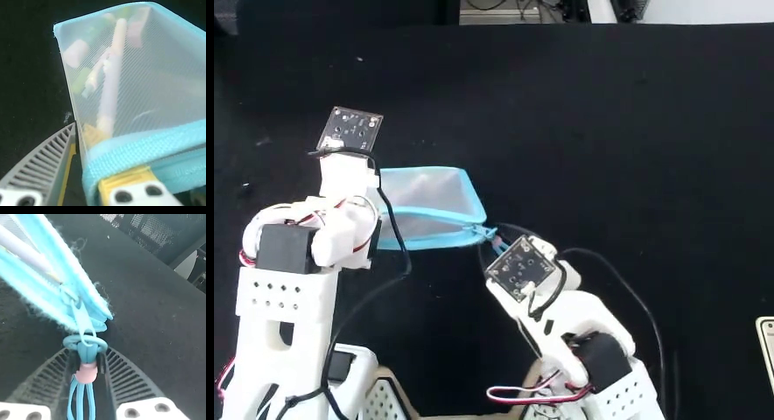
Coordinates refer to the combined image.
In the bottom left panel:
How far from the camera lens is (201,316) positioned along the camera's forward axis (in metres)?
0.365

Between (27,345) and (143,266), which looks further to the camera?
(143,266)

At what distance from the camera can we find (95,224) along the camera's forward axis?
1.420ft

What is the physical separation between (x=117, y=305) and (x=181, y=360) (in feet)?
0.407

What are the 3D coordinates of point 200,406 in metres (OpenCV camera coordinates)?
(0.126, 0.116, 0.256)

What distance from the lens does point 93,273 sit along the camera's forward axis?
33.4 centimetres

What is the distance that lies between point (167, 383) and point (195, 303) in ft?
0.637

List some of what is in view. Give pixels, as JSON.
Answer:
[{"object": "zip slider", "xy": [78, 306]}, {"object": "mesh chair", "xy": [145, 231]}]

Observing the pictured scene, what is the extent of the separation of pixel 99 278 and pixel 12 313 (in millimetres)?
155

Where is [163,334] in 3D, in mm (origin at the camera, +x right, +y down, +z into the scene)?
(95, 27, 306)

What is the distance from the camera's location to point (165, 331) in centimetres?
31.2

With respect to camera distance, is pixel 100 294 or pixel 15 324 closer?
pixel 15 324

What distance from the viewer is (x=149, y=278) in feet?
1.249

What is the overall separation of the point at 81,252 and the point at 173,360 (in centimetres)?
24.3

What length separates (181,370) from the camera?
278mm

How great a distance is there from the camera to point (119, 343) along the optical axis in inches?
10.57

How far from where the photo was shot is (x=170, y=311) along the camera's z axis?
1.129 feet

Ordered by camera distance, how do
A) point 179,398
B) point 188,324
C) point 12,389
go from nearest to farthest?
point 12,389 → point 179,398 → point 188,324
